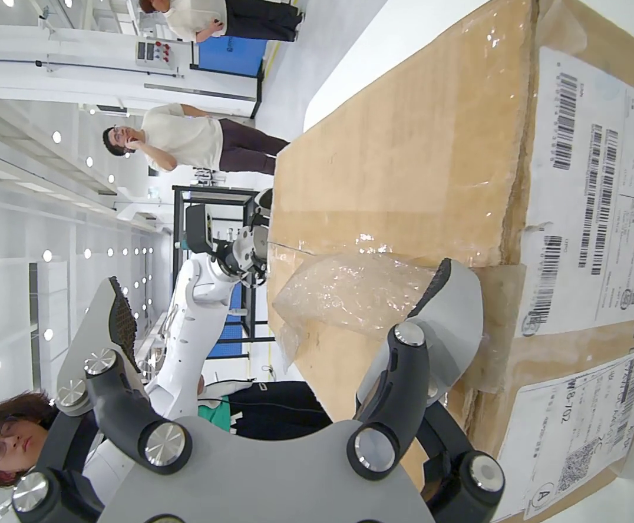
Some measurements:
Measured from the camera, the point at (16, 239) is 11 feet away.
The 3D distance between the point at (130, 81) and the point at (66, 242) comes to 10 feet.
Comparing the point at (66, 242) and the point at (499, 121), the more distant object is the point at (66, 242).
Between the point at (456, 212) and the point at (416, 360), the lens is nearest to the point at (416, 360).
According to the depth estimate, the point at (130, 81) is 11 feet from the camera.
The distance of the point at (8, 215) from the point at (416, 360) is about 18 feet.
